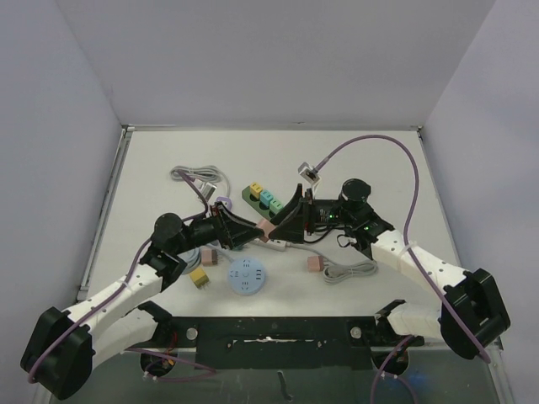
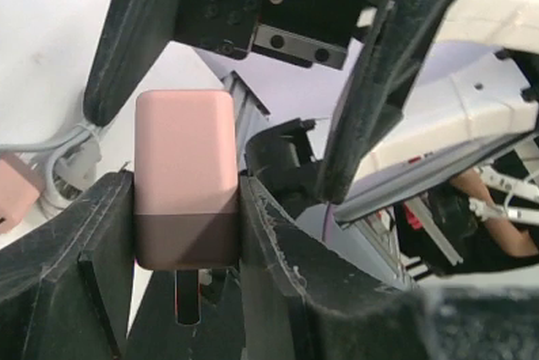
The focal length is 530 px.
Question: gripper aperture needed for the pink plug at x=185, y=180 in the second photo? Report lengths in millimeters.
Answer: The pink plug at x=185, y=180 in the second photo: about 26 mm.

